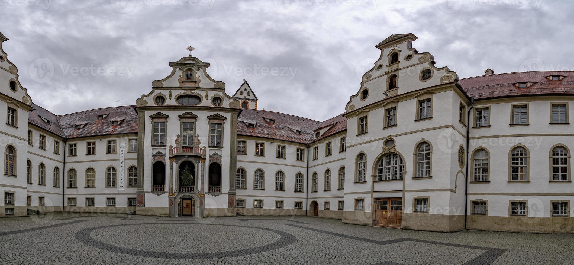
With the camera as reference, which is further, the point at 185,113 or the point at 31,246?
the point at 185,113

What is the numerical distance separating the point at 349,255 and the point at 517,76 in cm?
2170

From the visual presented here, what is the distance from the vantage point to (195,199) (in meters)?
37.4

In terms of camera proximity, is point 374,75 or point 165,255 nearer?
point 165,255

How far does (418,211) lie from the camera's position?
25969mm

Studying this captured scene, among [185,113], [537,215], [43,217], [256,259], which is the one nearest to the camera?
[256,259]

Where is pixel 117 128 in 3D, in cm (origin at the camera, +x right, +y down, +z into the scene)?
(-1683, -44, 4269)

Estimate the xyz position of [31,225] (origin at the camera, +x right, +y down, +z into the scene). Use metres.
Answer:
(-13.80, 5.04, 23.27)

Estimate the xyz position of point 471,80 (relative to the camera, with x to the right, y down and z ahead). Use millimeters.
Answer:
(13694, -3900, 32031)

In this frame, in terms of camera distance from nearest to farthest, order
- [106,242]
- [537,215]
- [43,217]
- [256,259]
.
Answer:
[256,259], [106,242], [537,215], [43,217]

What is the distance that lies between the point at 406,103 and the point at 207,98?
18.6 meters

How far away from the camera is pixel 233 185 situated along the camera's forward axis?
128 feet

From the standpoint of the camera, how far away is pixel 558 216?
2477cm

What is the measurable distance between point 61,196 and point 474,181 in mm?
37283

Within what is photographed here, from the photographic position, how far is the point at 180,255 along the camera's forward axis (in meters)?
14.5

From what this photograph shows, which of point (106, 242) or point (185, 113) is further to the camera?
point (185, 113)

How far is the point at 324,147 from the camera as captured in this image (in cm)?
4241

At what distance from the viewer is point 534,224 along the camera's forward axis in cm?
2500

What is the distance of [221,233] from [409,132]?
13609mm

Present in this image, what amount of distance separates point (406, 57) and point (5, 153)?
29.2 m

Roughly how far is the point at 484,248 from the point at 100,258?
1452 centimetres

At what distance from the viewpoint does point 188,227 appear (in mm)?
24500

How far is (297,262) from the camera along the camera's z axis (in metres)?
13.7
